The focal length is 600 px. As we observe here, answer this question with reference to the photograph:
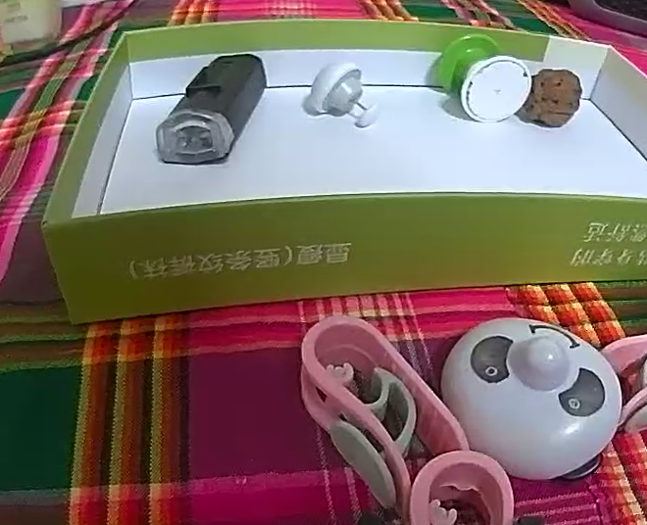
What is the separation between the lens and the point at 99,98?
0.21 metres

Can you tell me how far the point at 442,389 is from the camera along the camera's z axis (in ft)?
0.47

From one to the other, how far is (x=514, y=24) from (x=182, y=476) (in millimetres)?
387

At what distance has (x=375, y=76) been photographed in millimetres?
280

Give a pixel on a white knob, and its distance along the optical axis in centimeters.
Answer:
(339,87), 24.7 centimeters

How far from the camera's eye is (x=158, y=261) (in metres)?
0.16

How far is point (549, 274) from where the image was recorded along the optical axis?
0.588 ft

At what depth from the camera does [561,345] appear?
137 mm

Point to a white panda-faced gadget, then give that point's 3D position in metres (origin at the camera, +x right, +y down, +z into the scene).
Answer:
(533,404), at (0.048, 0.032, 0.129)

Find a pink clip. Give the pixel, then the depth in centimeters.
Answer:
[450,477], 11.4 centimeters

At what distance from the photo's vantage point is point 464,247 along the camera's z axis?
0.551 feet

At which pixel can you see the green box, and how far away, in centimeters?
(401, 252), 16.6 centimeters

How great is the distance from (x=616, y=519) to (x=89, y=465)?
5.07 inches

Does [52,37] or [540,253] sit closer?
[540,253]

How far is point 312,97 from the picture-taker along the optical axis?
25.2 cm

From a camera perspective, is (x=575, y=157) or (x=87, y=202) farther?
(x=575, y=157)

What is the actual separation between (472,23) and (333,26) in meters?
0.16

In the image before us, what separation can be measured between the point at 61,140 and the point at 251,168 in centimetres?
9.4

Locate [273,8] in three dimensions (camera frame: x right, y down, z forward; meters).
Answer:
(-0.039, -0.172, 0.383)

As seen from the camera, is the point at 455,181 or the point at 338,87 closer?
the point at 455,181

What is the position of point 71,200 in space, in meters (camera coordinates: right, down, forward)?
(-0.075, -0.021, 0.168)

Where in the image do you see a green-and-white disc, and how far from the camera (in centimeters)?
(484,80), 24.9 centimeters
